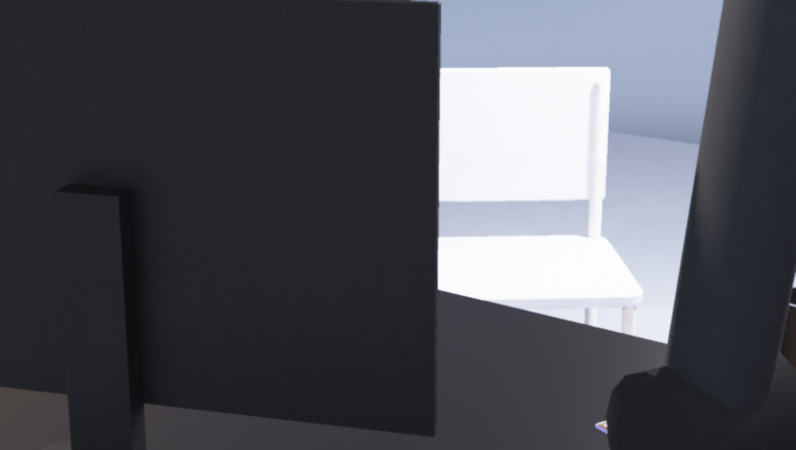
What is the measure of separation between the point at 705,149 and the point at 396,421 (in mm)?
334

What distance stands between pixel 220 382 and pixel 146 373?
0.210 ft

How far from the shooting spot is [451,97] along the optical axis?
3.132 m

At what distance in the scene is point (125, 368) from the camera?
1.127m

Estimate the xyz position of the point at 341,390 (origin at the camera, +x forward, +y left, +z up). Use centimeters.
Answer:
(111.1, 4.5, -13.0)

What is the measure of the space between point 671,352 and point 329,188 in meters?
0.280

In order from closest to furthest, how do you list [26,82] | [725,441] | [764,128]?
[764,128] → [725,441] → [26,82]

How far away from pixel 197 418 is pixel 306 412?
10.83 inches

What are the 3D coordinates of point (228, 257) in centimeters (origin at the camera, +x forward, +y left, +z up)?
(110.6, 13.2, -2.5)

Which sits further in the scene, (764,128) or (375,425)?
(375,425)

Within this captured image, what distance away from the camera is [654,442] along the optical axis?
1.000 meters

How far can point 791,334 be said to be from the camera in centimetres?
138.3

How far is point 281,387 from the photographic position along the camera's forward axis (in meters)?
1.125

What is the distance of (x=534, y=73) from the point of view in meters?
3.128

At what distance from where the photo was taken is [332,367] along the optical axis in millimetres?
1108

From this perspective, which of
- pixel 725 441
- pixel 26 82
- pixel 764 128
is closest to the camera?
pixel 764 128

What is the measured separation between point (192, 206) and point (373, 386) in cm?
19.8

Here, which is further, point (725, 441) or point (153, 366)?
point (153, 366)

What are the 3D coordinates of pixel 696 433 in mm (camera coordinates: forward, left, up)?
(960, -203, -142)

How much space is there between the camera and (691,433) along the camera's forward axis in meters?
0.965

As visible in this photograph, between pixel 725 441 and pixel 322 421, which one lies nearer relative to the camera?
pixel 725 441

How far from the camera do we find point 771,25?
87.9 cm

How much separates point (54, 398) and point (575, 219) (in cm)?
376.2
